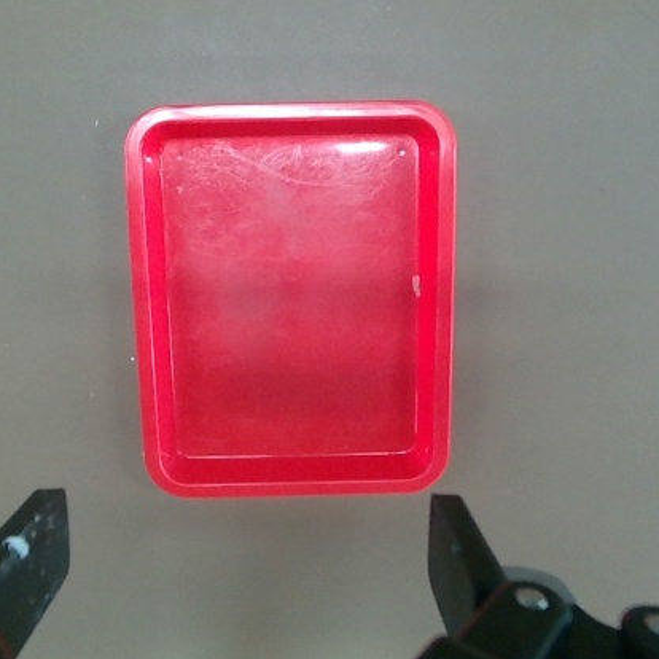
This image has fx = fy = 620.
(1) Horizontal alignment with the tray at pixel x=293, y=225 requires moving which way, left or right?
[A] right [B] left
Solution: [A]
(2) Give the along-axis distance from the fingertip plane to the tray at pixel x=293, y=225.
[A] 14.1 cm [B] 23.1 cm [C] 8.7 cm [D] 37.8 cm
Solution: [D]
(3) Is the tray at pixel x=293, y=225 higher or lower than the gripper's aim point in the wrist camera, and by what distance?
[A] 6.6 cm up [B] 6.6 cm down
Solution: [A]
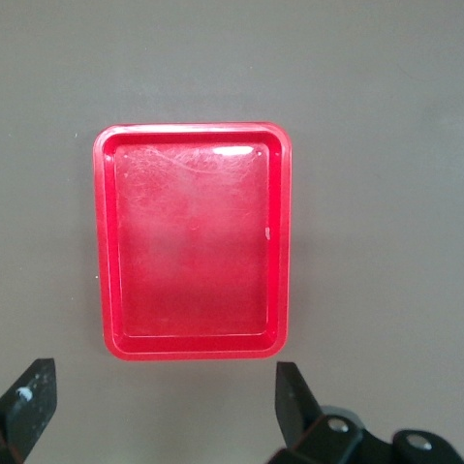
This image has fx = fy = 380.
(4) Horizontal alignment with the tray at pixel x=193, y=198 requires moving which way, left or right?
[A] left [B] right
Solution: [B]
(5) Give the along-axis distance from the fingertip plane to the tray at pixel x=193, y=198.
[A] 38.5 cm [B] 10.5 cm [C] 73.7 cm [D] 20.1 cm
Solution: [A]
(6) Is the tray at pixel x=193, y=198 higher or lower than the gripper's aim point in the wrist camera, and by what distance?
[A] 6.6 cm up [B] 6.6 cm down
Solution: [A]
